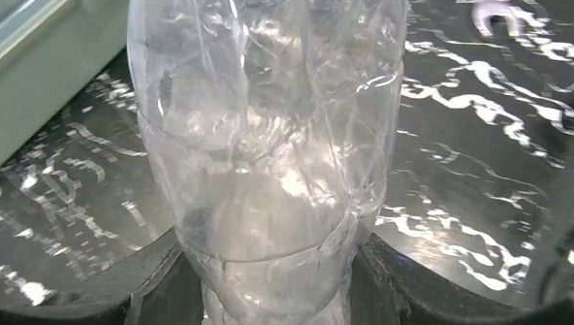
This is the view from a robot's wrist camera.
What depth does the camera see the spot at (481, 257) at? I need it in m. Approx. 0.354 meters.
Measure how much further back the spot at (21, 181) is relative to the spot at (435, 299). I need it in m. Approx. 0.294 meters.
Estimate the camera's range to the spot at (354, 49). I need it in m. Approx. 0.082 meters.
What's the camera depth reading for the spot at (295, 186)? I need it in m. Approx. 0.084 meters.
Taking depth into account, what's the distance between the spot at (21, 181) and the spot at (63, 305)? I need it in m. Approx. 0.361 meters.
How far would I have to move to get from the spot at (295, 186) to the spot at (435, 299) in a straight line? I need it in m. Approx. 0.033 meters.
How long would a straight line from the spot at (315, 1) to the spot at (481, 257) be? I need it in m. Approx. 0.339 meters.
